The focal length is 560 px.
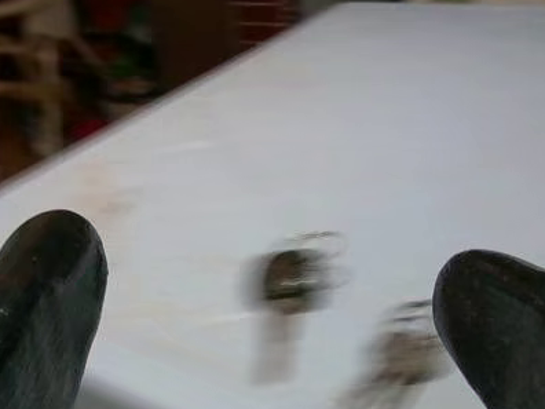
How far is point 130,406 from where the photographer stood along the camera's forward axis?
249 mm

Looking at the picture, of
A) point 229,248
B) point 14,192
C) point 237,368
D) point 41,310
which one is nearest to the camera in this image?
point 41,310

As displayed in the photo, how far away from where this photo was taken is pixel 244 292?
0.951ft

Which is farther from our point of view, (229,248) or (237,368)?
(229,248)

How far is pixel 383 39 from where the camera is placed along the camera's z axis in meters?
0.843

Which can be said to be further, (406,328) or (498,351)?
(406,328)

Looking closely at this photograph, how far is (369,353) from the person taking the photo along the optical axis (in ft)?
0.804

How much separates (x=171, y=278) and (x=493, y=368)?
9.34 inches

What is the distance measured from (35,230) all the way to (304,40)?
2.655ft

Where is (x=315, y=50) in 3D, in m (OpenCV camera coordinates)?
(0.062, -0.223, 0.824)

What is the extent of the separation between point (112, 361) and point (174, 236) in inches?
4.20

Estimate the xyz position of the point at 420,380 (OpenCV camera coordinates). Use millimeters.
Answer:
(61, 73, 230)

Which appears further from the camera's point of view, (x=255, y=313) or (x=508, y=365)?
(x=255, y=313)

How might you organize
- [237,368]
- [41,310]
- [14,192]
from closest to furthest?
[41,310] → [237,368] → [14,192]

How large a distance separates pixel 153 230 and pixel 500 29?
0.714 meters

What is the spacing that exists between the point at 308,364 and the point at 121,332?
0.316ft

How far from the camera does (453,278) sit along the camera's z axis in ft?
0.336

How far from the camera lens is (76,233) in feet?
0.301

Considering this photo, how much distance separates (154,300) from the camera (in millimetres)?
292

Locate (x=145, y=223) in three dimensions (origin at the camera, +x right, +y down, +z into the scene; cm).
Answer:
(-8.5, 1.3, 36.6)

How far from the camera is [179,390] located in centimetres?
23.8

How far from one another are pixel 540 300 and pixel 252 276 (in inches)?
9.01

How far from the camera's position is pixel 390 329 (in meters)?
0.256
